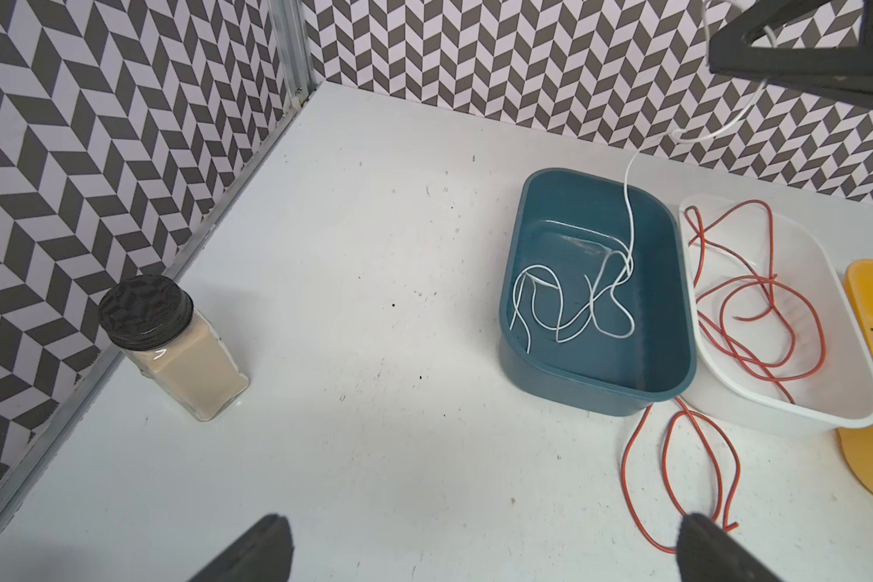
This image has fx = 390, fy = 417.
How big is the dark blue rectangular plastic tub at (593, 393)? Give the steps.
Physical size ≈ 17.8 cm
Edges: (505, 275), (692, 312)
Size in pixels = √((692 - 505)² + (312 - 275)²) = 191 px
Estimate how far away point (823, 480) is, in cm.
34.9
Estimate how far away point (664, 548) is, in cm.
30.0
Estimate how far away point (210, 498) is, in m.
0.283
